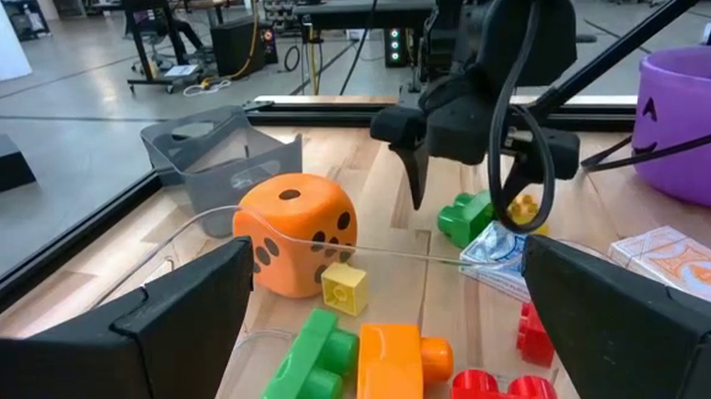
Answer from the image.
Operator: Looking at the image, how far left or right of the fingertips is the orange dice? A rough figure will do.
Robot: Left by 6 cm
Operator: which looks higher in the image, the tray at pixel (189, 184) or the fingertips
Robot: The tray at pixel (189, 184)
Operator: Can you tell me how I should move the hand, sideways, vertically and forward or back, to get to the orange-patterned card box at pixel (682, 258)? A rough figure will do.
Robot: Right by 26 cm, then down by 11 cm, then forward by 19 cm
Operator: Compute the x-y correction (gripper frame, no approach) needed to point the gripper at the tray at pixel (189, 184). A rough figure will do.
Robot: Left by 17 cm, then down by 8 cm
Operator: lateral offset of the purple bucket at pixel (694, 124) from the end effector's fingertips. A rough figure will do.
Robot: Right by 31 cm
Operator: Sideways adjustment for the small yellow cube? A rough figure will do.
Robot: Left by 2 cm
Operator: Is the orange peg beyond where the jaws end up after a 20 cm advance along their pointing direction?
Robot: No
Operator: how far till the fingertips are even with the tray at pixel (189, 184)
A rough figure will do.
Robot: 27 cm
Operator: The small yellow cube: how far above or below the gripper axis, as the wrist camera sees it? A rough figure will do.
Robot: Down by 13 cm
